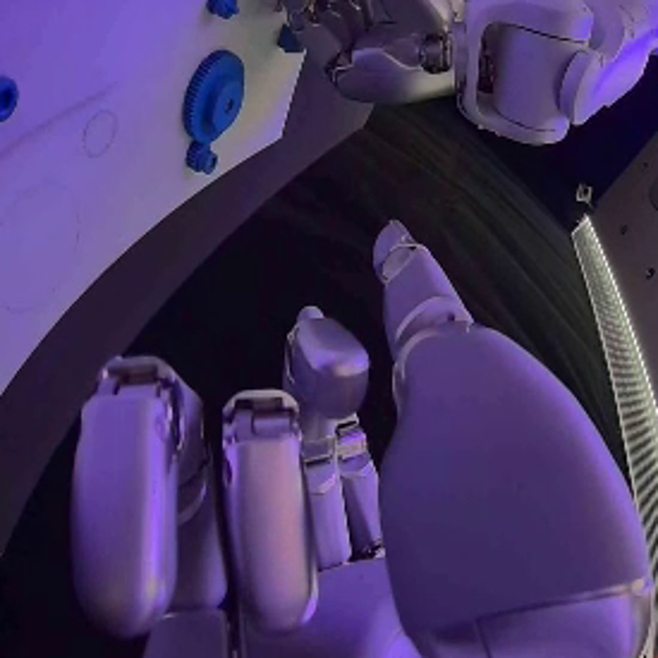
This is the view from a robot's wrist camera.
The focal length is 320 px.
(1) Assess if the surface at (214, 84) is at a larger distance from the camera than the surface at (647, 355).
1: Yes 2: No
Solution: 2
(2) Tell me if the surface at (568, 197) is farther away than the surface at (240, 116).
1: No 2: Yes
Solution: 2
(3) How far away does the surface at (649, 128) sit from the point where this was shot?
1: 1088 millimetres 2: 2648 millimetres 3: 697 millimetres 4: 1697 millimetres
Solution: 4
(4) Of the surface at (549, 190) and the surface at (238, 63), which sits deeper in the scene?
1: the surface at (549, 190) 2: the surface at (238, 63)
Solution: 1
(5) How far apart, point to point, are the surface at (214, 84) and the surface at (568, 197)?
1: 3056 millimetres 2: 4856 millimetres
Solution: 1
